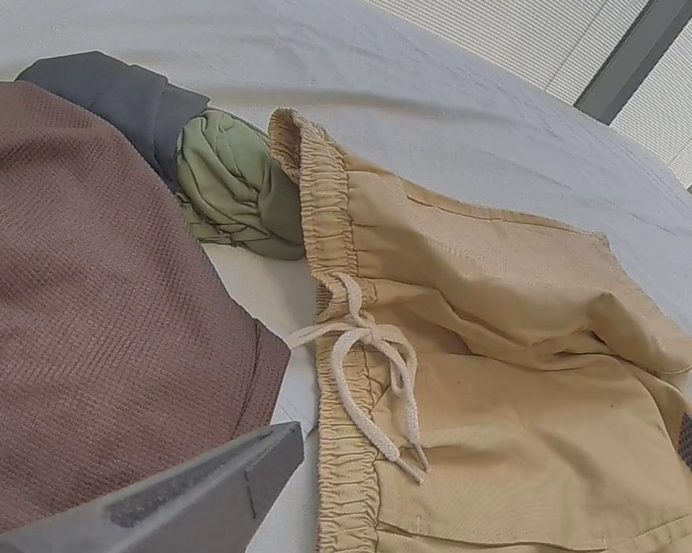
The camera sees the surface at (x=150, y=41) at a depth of 40.7 cm.
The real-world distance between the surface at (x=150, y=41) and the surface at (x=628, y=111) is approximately 153.6 cm.
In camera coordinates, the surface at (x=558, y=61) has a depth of 118.3 cm.
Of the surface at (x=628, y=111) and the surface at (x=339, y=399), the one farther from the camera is the surface at (x=628, y=111).
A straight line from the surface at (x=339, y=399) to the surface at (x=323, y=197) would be 11.6 cm long.
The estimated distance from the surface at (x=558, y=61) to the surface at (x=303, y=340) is 144.9 cm.
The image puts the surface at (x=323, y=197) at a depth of 24.4 cm.
